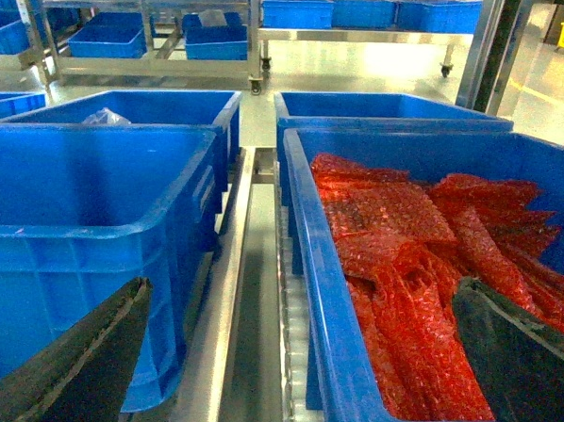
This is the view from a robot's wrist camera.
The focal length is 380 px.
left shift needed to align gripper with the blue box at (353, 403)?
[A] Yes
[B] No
B

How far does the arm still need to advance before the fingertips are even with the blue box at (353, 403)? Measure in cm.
1.0 cm

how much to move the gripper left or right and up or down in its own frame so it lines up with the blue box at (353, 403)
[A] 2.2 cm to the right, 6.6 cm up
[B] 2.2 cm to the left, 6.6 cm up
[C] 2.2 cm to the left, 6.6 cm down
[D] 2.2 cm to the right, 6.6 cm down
D

